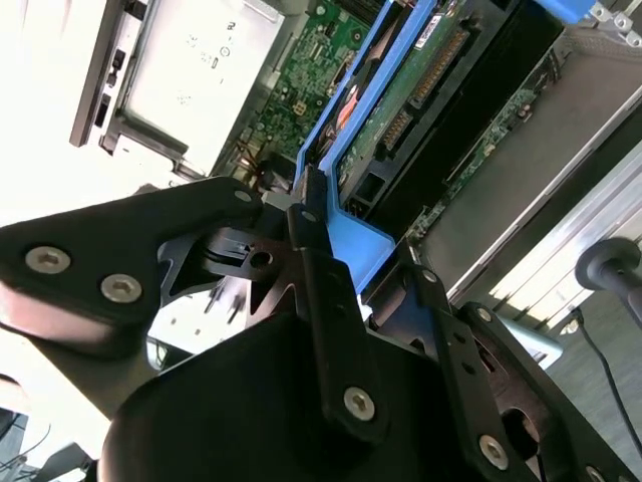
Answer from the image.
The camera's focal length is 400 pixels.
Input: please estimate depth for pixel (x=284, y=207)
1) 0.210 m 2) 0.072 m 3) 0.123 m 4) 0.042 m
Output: 3
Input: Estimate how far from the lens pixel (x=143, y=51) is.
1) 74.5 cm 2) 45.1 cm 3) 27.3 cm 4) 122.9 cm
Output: 3
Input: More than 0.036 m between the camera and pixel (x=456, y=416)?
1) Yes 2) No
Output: 1
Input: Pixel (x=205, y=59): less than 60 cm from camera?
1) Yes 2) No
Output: 1
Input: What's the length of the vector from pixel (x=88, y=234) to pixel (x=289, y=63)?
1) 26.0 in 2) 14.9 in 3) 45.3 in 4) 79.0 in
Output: 2
